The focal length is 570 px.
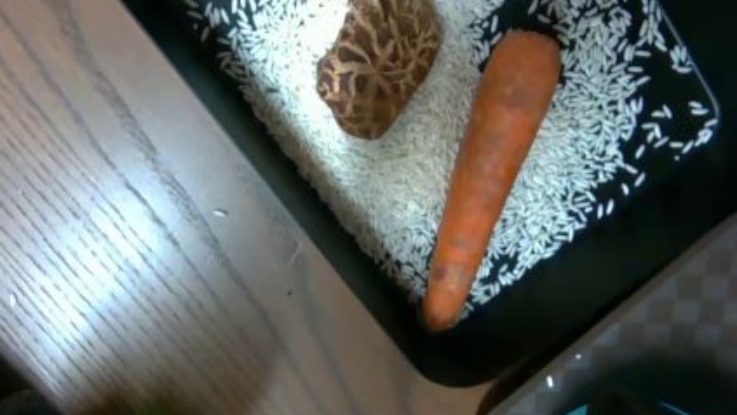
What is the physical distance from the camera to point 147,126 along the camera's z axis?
0.803ft

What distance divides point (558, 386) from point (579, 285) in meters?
0.059

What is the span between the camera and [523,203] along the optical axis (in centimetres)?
26.7

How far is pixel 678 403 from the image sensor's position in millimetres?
297

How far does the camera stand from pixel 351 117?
0.234 metres

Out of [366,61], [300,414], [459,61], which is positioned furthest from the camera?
[300,414]

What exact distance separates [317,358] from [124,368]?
9.6 centimetres

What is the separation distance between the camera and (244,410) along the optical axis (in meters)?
0.279

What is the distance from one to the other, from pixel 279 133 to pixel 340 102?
3.5 cm

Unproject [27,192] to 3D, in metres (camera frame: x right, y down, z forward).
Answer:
(-0.156, -0.007, 0.246)

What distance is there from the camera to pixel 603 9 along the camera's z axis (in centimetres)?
25.3

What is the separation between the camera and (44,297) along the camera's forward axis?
0.257 m

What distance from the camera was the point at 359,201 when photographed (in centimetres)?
25.9

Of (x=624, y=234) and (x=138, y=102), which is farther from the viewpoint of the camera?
(x=624, y=234)

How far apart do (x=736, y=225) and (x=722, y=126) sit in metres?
0.049

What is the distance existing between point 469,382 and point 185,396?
0.139 meters

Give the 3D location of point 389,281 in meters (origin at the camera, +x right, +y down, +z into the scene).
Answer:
(0.009, 0.035, 0.269)

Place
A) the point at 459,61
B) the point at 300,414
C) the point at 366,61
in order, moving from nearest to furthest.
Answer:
the point at 366,61 < the point at 459,61 < the point at 300,414

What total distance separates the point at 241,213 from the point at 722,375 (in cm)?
25.3

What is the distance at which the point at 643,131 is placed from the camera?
266mm

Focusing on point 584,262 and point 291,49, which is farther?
point 584,262

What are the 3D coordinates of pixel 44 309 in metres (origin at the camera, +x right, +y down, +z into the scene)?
(-0.156, 0.049, 0.258)

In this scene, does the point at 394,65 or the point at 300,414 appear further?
the point at 300,414
